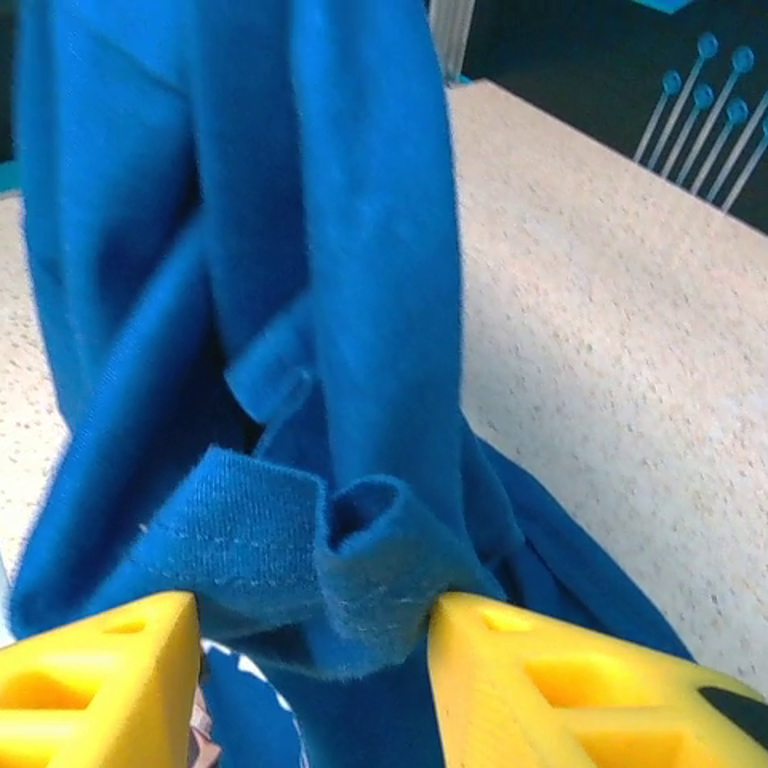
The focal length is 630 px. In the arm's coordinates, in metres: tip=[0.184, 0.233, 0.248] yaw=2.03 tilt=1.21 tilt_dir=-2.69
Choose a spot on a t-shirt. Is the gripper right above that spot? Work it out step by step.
T-shirt: pixel (335, 304)
Where the gripper would land: (314, 623)
Offset right in the image ≈ 0.003 m
Offset up in the image ≈ 0.033 m
Image right, in the arm's axes = (cos(yaw), sin(yaw)) = (cos(2.03), sin(2.03)) = (-0.443, 0.896)
Image up, in the arm's axes = (-sin(yaw), cos(yaw)) = (-0.896, -0.443)
Move = offset right × image right + offset up × image up = 0.003 × (-0.443, 0.896) + 0.033 × (-0.896, -0.443) = (-0.031, -0.012) m
Target = tip + move = (0.184, 0.233) + (-0.031, -0.012) = (0.153, 0.221) m
Distance to move = √((-0.031)² + (-0.012)²) = 0.033 m
Lined up (within 0.02 m)? 0.033 ≥ 0.02, so no
